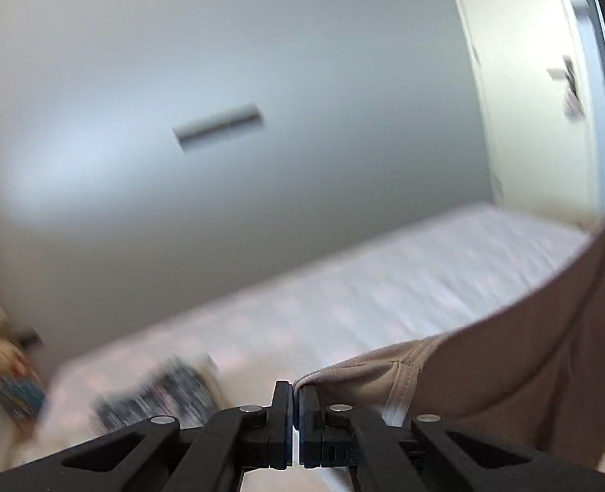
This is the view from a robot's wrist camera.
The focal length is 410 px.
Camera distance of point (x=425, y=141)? 2.30 metres
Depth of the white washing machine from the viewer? I can't answer that: there isn't a white washing machine in the photo.
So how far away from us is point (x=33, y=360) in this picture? 1.79 metres
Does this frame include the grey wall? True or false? true
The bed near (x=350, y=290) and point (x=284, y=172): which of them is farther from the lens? point (x=284, y=172)
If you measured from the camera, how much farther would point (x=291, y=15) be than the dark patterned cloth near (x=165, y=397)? 1.23 metres
